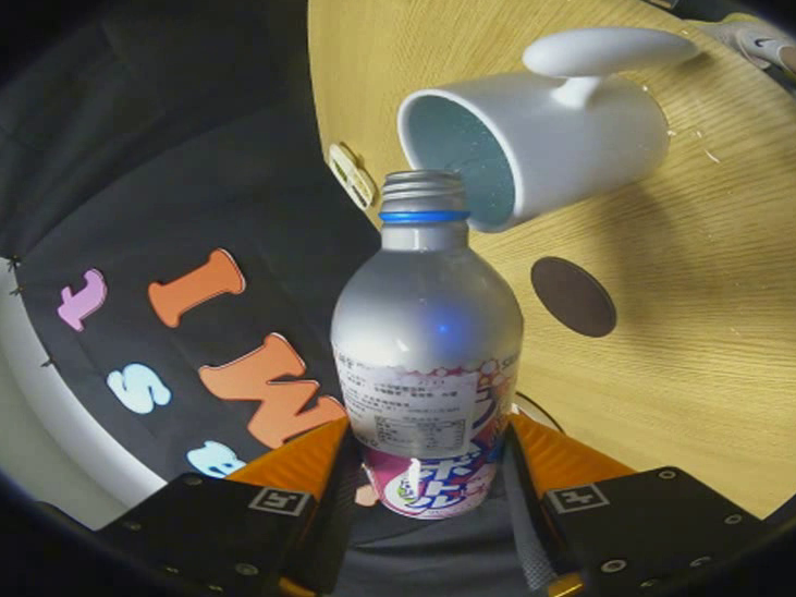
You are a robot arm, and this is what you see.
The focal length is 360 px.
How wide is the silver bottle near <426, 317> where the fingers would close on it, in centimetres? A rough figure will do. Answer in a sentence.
The silver bottle near <426, 317> is approximately 6 centimetres in width.
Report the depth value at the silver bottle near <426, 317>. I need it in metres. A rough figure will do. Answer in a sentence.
In camera coordinates, the silver bottle near <426, 317> has a depth of 0.09 metres.
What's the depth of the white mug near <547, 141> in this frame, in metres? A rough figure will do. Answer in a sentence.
Along the camera's viewing axis, the white mug near <547, 141> is 0.09 metres out.
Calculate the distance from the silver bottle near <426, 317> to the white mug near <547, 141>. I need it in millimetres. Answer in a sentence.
Between the silver bottle near <426, 317> and the white mug near <547, 141>, the distance is 66 millimetres.
